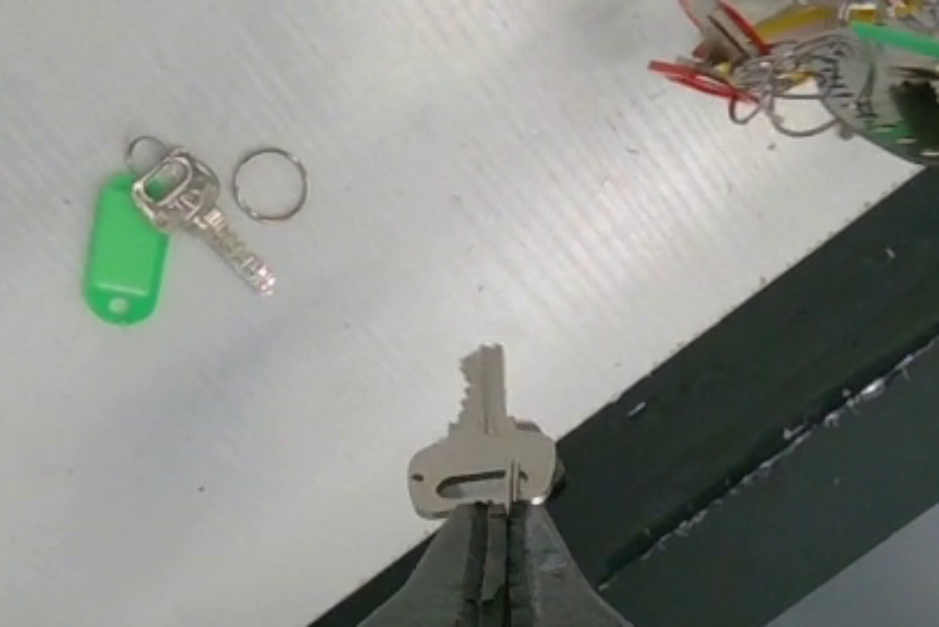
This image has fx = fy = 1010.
the green-capped key at 128,244 depth (from camera) (centimetres)	31.6
the green-capped key at 128,244 grasp width (centimetres)	2.2
the green-capped key at 128,244 end-to-end length (centimetres)	3.9
